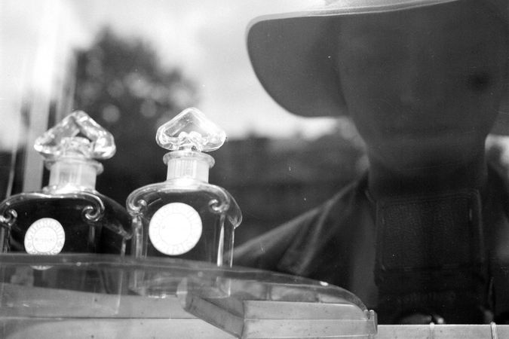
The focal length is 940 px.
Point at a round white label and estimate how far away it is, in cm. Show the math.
Position in the image: (175, 228)
Edges: (154, 246), (195, 211)
Span in pixels = sqrt((195 - 154)**2 + (246 - 211)**2) = 54 px
Actual span ~ 3.0 cm
Distance = focal length * actual span / span in pixels = 940 * 3.0 / 54 = 52.2 cm
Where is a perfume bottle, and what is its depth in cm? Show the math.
Position in the image: (186, 198)
Edges: (183, 258), (191, 108)
Span in pixels = sqrt((191 - 183)**2 + (258 - 108)**2) = 150 px
Actual span ~ 8.4 cm
Distance = focal length * actual span / span in pixels = 940 * 8.4 / 150 = 52.6 cm
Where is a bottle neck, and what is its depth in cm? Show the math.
Position in the image: (72, 174)
Edges: (50, 175), (102, 171)
Span in pixels = sqrt((102 - 50)**2 + (175 - 171)**2) = 52 px
Actual span ~ 3.1 cm
Distance = focal length * actual span / span in pixels = 940 * 3.1 / 52 = 56.0 cm
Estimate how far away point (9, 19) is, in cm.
66.0
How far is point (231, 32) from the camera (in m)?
0.63
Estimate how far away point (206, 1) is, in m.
0.64
